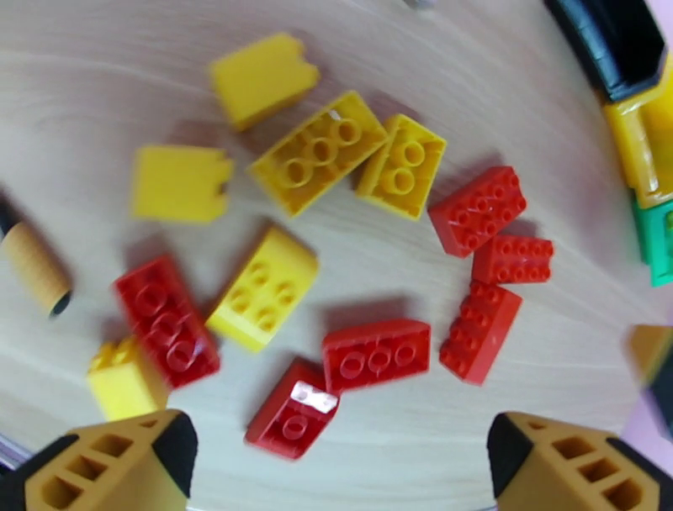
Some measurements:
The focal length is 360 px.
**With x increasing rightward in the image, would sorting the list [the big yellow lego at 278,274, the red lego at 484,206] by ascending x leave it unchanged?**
Yes.

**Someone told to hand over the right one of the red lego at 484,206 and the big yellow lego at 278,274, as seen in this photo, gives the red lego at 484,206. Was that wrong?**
No.

